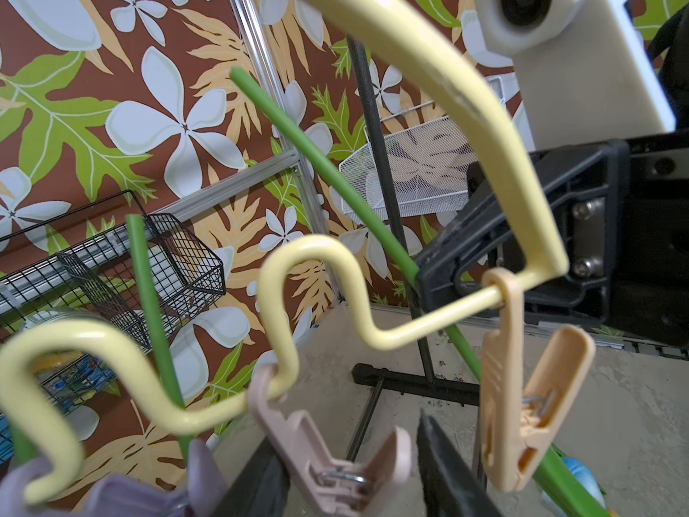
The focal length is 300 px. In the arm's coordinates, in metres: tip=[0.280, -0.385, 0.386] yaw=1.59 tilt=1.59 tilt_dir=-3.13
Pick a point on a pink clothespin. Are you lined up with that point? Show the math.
Pink clothespin: at (330, 460)
Going straight down, the gripper lands at: (358, 433)
Gap right in the image ≈ -0.008 m
Gap up in the image ≈ -0.008 m
Image right, in the arm's axes = (cos(yaw), sin(yaw)) = (cos(1.59), sin(1.59)) = (-0.019, 1.000)
Image up, in the arm's axes = (-sin(yaw), cos(yaw)) = (-1.000, -0.019)
Move = gap right * image right + gap up * image up = -0.008 * (-0.019, 1.000) + (-0.008) * (-1.000, -0.019) = (0.008, -0.008) m
Goal = tip + move = (0.280, -0.385) + (0.008, -0.008) = (0.288, -0.393) m
Length of the move = sqrt(0.008^2 + (-0.008)^2) = 0.011 m
Lined up (within 0.02 m)? 0.011 < 0.02, so yes
